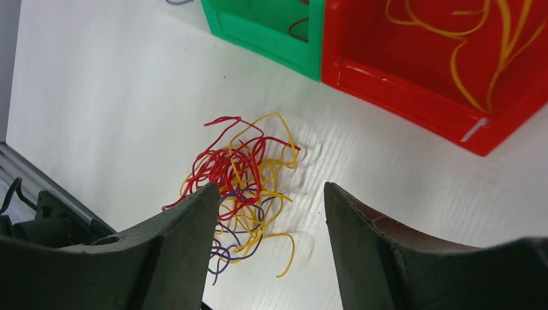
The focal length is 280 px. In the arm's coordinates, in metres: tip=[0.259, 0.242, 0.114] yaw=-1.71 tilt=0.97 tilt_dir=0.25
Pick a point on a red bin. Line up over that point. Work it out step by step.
Red bin: at (442, 61)
Going straight down, the gripper lands at: (330, 173)
Gap right in the picture ≈ 0.083 m
Gap up in the picture ≈ 0.083 m
Picture right, in the arm's axes = (cos(yaw), sin(yaw)) = (cos(-1.71), sin(-1.71)) = (-0.139, -0.990)
Picture up, in the arm's axes = (-sin(yaw), cos(yaw)) = (0.990, -0.139)
Move = gap right · picture right + gap up · picture up = 0.083 · (-0.139, -0.990) + 0.083 · (0.990, -0.139) = (0.071, -0.094) m
New position = tip + move = (0.259, 0.242) + (0.071, -0.094) = (0.330, 0.148) m
Length of the move = √(0.071² + (-0.094)²) = 0.118 m
Lined up before moving (within 0.02 m)? 0.118 ≥ 0.02, so no
